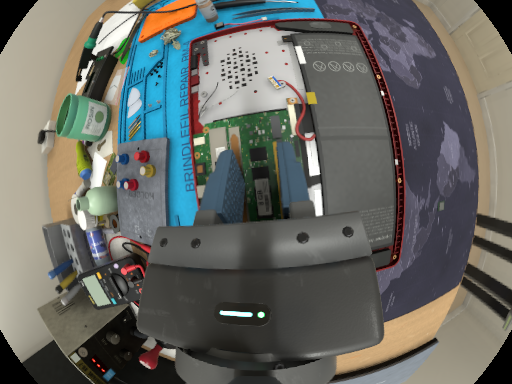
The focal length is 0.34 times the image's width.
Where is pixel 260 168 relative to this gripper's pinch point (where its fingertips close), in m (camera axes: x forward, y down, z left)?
(0.012, 0.001, -0.001)

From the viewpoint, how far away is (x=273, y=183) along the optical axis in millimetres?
142

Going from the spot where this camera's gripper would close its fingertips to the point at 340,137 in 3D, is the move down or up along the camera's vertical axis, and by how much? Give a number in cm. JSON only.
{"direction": "up", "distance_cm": 2.8}

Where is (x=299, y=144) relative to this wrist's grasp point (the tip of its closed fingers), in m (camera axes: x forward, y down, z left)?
(0.016, -0.022, -0.036)

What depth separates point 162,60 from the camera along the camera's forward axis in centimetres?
16.9

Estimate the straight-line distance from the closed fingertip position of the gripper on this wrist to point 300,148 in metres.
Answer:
0.044

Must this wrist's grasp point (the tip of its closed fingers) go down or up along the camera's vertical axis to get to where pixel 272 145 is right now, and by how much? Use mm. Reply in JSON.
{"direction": "up", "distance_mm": 18}

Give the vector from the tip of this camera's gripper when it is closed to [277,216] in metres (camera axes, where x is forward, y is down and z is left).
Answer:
(0.014, 0.040, -0.016)

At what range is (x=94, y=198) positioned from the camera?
153mm

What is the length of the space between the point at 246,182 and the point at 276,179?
25 mm

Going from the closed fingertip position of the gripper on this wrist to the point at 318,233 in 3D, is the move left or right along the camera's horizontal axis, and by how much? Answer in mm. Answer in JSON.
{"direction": "right", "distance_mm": 21}

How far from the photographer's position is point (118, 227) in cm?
19.3

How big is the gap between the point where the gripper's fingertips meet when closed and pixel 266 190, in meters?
0.023

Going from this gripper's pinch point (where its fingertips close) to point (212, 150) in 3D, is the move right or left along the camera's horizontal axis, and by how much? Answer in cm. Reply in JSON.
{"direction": "left", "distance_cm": 4.3}

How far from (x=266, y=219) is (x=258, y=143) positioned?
0.064 meters

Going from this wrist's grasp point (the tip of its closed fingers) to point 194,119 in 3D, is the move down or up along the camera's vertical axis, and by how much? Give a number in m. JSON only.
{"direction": "up", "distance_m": 0.055}

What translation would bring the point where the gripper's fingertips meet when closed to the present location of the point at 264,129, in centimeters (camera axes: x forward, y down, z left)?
(2.0, -3.6, -0.5)

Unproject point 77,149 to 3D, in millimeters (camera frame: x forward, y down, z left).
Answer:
(193, -78, 326)

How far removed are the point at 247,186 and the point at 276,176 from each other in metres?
0.025

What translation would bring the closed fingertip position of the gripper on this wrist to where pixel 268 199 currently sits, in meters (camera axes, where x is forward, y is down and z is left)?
(0.013, 0.026, -0.008)
